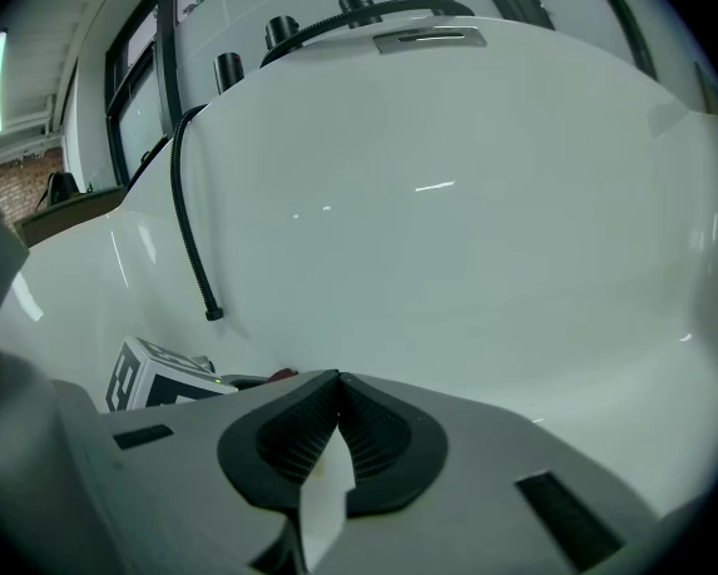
the spot at [503, 345] camera distance:
16 cm
the spot at [262, 347]/the spot at [360, 228] farther from lens:
the spot at [262, 347]
spatial distance the black shower hose located at [179, 201] to the spot at [285, 257]:
17 cm
camera depth of the spot at [302, 237]:
17 cm
the black shower hose located at [179, 201] depth (from camera):
16 cm
